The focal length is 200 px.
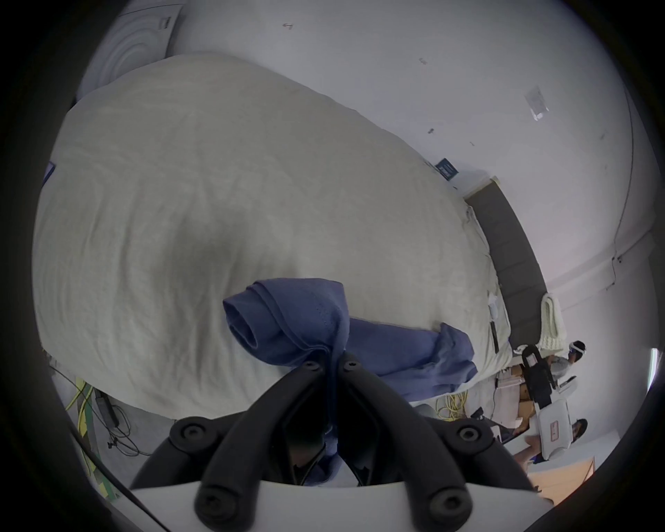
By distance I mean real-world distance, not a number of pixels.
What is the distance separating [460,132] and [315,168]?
110.6 cm

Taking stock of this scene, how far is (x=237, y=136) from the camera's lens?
0.314 metres

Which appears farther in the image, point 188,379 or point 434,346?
point 434,346

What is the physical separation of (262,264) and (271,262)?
0.014 metres

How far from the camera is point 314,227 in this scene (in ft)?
1.099

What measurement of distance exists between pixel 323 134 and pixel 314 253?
0.403 m

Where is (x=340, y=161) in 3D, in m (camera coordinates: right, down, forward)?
(0.021, -0.277, 0.468)

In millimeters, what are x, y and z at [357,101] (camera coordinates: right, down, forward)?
(131, -877, 797)

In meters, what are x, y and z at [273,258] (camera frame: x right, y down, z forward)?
(-0.086, -0.012, 0.273)

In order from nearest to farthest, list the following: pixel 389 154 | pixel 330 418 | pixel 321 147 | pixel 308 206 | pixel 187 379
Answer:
pixel 330 418
pixel 187 379
pixel 308 206
pixel 321 147
pixel 389 154

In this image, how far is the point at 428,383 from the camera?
323 millimetres

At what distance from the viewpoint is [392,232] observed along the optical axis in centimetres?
46.4

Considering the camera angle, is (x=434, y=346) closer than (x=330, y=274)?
No

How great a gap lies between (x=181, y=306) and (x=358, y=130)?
0.796 meters

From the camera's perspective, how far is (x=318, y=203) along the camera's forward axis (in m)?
0.362

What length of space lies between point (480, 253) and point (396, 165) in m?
0.657

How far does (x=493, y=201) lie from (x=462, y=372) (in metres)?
1.193

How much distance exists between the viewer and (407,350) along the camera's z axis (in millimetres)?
329

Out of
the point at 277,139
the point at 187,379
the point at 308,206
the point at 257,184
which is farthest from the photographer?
the point at 277,139

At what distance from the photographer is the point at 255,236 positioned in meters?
0.270

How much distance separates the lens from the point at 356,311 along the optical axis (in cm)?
32.0

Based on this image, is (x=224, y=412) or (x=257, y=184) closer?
(x=224, y=412)

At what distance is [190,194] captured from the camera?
0.230 meters
